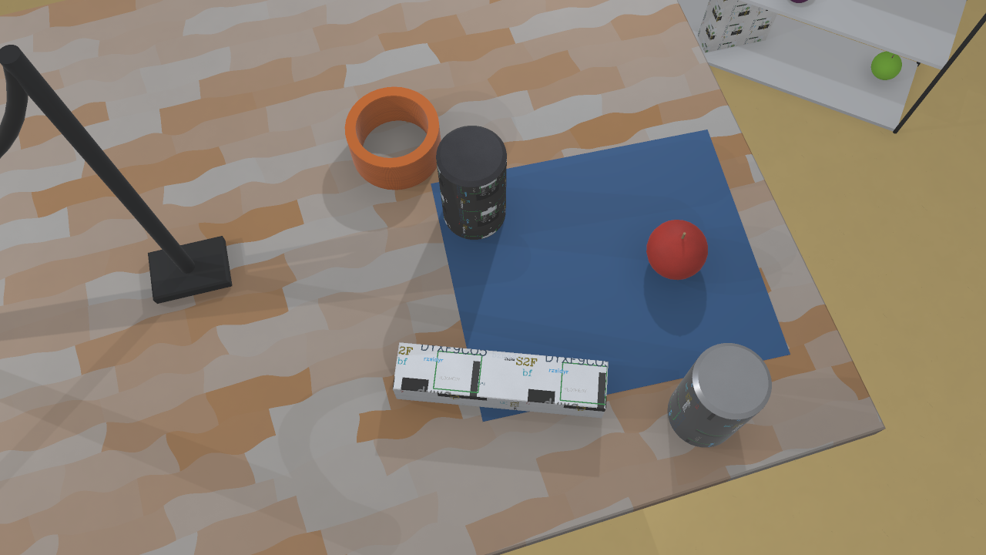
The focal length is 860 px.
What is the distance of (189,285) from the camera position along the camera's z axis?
0.864 metres

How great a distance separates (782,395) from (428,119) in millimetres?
451

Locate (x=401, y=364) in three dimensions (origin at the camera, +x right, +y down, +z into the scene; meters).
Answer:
(-0.086, 0.081, 0.807)

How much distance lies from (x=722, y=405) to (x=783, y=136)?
1.484m

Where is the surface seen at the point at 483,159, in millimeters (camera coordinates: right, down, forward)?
(-9, -109, 795)

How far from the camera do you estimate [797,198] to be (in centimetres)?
197.0

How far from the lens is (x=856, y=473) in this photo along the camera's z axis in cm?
173.0

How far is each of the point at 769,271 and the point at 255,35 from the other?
63.6 cm

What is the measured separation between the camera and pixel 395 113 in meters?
0.942

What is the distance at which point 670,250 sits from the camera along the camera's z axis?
0.835 meters

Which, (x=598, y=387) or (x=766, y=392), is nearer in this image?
(x=766, y=392)

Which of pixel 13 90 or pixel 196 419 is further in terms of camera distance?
pixel 196 419

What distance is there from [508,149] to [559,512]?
389mm

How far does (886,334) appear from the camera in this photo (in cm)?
184.3

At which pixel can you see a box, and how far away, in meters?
(501,380), 0.800 meters

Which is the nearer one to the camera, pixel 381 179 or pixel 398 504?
pixel 398 504

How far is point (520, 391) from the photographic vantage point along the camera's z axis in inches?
31.33

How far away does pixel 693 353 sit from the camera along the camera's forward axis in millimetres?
849
